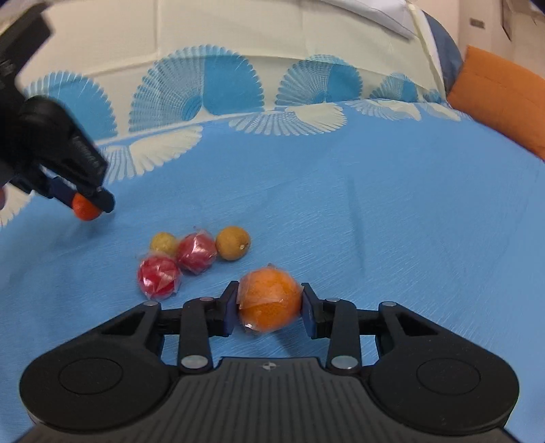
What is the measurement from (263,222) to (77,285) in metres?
0.17

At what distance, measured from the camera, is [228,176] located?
0.28 metres

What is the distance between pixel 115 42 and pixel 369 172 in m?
0.47

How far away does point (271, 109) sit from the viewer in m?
0.50

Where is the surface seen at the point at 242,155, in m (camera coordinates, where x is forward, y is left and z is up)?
(0.321, 0.036, 0.095)

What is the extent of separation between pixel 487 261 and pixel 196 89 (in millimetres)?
510

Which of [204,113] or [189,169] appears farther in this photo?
[204,113]

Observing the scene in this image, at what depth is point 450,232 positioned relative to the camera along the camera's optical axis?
21.3 centimetres

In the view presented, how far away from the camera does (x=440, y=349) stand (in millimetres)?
54

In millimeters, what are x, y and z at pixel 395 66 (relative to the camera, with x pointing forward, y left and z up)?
(597, -386, 498)

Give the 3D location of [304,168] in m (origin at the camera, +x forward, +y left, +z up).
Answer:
(0.297, -0.041, 0.072)

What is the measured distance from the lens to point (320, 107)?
488 mm

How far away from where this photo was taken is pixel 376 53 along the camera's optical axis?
0.55 m

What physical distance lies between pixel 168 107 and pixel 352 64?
460 mm

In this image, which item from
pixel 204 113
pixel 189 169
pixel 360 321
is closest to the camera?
pixel 360 321

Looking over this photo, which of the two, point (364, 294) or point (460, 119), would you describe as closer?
point (364, 294)

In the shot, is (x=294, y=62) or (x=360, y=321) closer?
(x=360, y=321)

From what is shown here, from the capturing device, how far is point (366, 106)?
1.771 feet

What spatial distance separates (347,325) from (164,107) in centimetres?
46.1

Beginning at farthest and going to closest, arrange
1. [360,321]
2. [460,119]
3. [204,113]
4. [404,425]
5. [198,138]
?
[460,119]
[204,113]
[198,138]
[360,321]
[404,425]

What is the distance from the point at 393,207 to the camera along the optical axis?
242 millimetres

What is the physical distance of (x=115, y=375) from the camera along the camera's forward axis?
0.05 m

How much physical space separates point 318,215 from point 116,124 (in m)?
0.38
